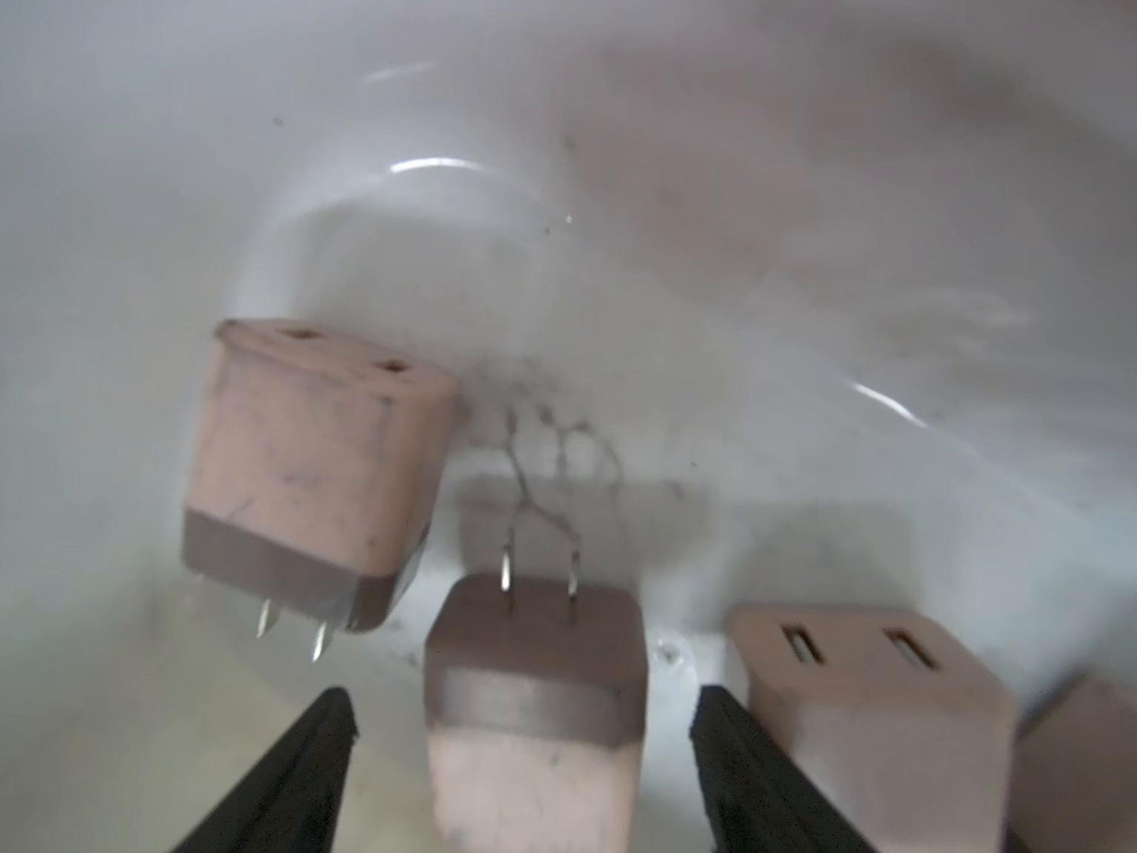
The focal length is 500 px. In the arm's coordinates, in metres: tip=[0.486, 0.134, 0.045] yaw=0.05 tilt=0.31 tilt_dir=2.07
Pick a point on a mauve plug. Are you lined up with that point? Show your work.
Mauve plug: pixel (530, 729)
Where the gripper would land: (527, 725)
Offset right in the picture ≈ 0.001 m
Offset up in the picture ≈ 0.005 m
Picture right, in the arm's axes = (cos(yaw), sin(yaw)) = (cos(0.05), sin(0.05)) = (0.999, 0.050)
Picture up, in the arm's axes = (-sin(yaw), cos(yaw)) = (-0.050, 0.999)
Move = offset right * picture right + offset up * picture up = 0.001 * (0.999, 0.050) + 0.005 * (-0.050, 0.999) = (0.001, 0.005) m
Goal = tip + move = (0.486, 0.134) + (0.001, 0.005) = (0.487, 0.139) m
Length of the move = sqrt(0.001^2 + 0.005^2) = 0.005 m
Lined up (within 0.02 m)? 0.005 < 0.02, so yes
